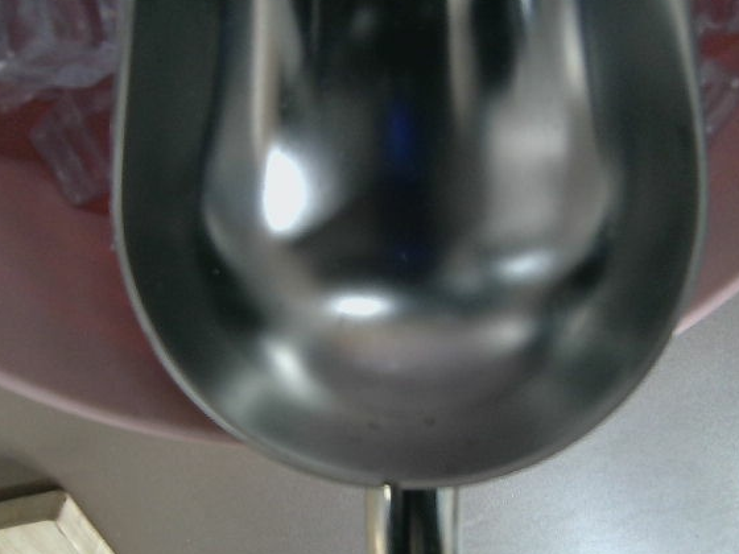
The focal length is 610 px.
Comparing how far point 558,137 and point 102,433 are from the camera, the nearer is point 558,137.
Point 524,0 is at a depth of 4.1 in.
The range from the camera to point 188,226 is 4.2 in.
Measured from the camera, point 305,46 is 4.2 in away.
